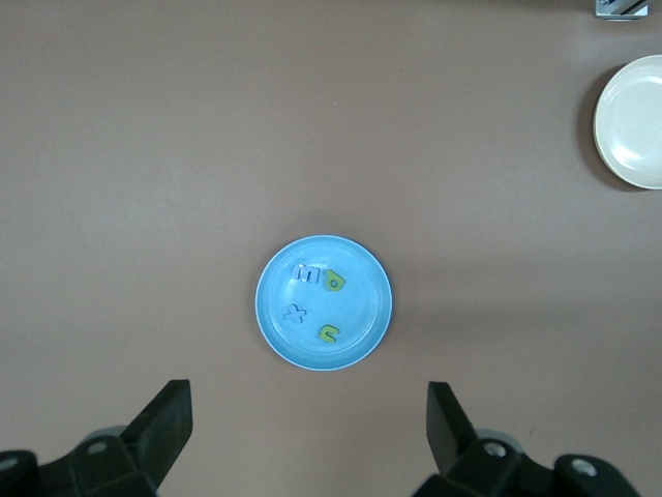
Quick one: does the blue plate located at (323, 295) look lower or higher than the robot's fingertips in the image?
Higher.
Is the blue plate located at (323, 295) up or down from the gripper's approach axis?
Down.
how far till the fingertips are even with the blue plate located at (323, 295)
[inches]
17.2 inches.
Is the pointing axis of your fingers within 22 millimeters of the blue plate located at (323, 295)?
no
